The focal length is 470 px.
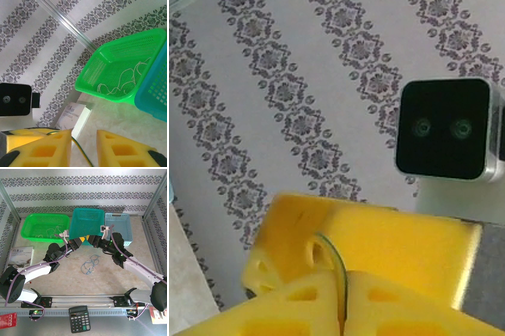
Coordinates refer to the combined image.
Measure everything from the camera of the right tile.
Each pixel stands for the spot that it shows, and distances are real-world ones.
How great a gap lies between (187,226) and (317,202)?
26.40 inches

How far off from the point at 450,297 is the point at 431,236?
1.4 cm

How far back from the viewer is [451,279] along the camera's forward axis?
11.0cm

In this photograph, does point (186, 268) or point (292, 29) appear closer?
point (186, 268)

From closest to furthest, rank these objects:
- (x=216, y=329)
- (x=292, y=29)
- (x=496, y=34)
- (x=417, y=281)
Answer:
(x=216, y=329), (x=417, y=281), (x=496, y=34), (x=292, y=29)

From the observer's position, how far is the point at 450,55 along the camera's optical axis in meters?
0.691

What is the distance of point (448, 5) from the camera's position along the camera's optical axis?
693 millimetres

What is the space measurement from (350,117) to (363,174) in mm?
87

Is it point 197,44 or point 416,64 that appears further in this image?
point 197,44

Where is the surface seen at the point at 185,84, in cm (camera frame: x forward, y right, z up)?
(76.1, -24.8, 13.7)

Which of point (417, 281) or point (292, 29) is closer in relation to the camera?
point (417, 281)

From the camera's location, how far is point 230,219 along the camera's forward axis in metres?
0.742

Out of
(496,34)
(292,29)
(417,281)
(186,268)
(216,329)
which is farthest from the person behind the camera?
(292,29)

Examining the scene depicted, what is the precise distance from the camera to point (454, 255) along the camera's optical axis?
4.41 inches

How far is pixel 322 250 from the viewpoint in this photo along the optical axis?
0.382ft

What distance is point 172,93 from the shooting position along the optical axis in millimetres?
763

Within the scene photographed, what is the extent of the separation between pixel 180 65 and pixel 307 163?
0.270m

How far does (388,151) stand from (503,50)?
0.225 m

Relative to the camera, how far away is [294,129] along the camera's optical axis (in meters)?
0.729

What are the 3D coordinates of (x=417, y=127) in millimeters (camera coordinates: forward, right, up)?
(199, 34, 17)

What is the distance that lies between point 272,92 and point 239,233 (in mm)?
225

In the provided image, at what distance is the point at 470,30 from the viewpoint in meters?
0.687

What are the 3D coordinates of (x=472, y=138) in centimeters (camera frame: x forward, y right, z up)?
(18.5, 5.3, 1.2)
